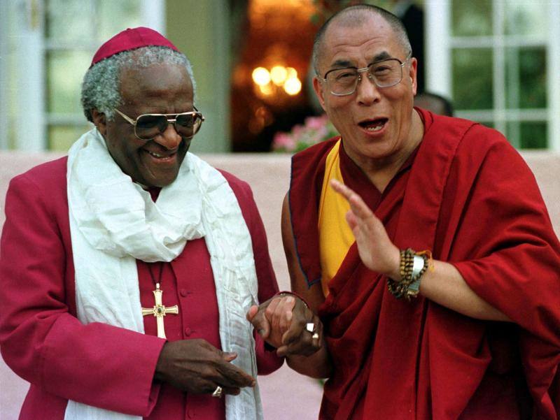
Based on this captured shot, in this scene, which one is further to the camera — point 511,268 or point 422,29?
point 422,29

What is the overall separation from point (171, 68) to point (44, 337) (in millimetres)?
934

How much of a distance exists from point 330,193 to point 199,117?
0.59 m

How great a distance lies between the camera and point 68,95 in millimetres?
12344

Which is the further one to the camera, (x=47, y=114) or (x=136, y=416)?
(x=47, y=114)

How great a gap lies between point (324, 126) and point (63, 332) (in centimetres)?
669

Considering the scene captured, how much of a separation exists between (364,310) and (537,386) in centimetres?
58

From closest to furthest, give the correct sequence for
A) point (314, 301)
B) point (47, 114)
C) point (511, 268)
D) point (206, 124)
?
point (511, 268)
point (314, 301)
point (47, 114)
point (206, 124)

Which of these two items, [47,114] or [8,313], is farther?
[47,114]

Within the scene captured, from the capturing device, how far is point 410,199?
5426 millimetres

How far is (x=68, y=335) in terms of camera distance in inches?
203

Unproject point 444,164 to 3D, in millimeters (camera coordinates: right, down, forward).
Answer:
(489, -135, 5461)

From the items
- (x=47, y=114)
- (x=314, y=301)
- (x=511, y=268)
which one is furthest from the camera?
(x=47, y=114)

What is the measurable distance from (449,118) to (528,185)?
58cm

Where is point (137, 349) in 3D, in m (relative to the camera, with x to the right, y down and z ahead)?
(-0.41, 0.40, 5.25)

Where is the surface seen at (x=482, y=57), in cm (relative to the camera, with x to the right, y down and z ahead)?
(132, -99, 1196)

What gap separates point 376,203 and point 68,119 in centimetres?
679

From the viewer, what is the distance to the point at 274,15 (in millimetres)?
22656

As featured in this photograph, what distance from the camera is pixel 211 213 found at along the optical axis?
5875 millimetres

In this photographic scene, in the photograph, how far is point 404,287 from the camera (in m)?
5.09

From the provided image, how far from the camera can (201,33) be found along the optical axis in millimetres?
16141

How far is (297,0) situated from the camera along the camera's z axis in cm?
2212

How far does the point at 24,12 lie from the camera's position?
1198 cm
